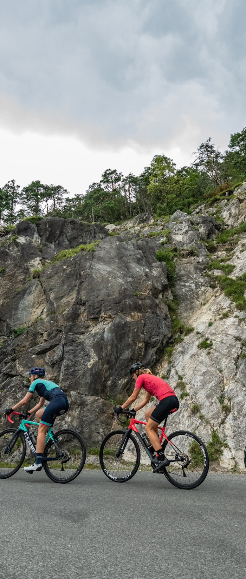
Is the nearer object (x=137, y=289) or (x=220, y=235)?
(x=137, y=289)

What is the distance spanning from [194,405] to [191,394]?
697 mm

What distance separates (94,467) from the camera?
8.44 m

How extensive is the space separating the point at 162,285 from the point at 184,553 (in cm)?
1473

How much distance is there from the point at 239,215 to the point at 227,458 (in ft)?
72.0

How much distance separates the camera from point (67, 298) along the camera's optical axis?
1700 cm

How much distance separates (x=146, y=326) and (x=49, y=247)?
12.6 metres

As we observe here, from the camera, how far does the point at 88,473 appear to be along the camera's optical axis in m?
7.42

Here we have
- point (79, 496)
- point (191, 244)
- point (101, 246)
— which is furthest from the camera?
point (191, 244)

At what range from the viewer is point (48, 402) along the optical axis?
13344mm

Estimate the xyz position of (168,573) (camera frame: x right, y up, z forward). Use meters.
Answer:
(0.35, -2.20, 2.47)

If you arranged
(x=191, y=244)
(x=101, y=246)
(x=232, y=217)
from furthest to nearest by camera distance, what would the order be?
(x=232, y=217), (x=191, y=244), (x=101, y=246)

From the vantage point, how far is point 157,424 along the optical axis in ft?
19.8

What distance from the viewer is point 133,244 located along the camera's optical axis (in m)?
19.8

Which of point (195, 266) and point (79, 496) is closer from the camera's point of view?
point (79, 496)

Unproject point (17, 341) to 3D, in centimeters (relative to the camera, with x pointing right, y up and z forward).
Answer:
(-545, -270, 1648)

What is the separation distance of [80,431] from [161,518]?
8070 millimetres

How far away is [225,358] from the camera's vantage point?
1233cm

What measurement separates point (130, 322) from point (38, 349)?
15.2 ft

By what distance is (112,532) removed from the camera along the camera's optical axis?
342 centimetres

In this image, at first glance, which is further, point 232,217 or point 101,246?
point 232,217

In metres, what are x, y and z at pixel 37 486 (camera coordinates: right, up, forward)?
(-1.59, -3.68, 5.94)

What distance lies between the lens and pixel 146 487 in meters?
5.71
